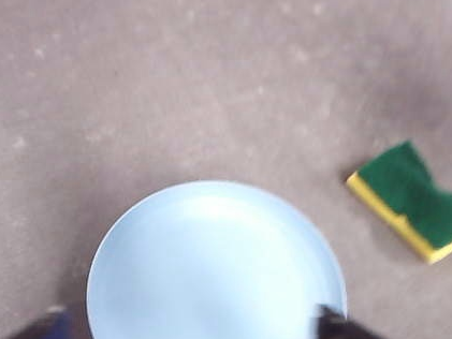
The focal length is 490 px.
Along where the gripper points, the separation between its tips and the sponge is 269 millimetres.
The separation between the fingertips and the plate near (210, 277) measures 276 millimetres.
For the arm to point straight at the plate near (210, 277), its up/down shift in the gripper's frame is 113 millimetres down.
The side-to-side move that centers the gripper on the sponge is 201 millimetres to the right.
